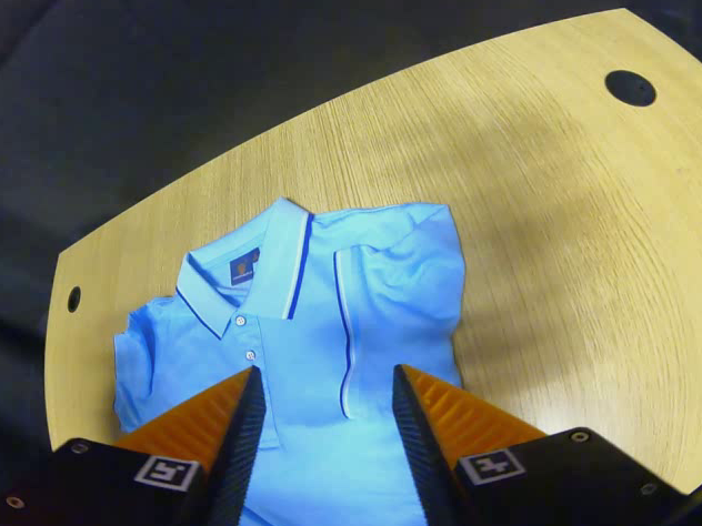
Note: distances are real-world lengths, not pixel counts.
What's the straight distance from the spot at (388,296) over to the spot at (54,341)? Answer: Around 61.7 cm.
From this vantage point, how far off is the spot at (388,296)? Answer: About 25.7 cm from the camera.
Tell me the distance between the spot at (114,123) and the spot at (531,390). Answer: They're about 46.7 cm apart.
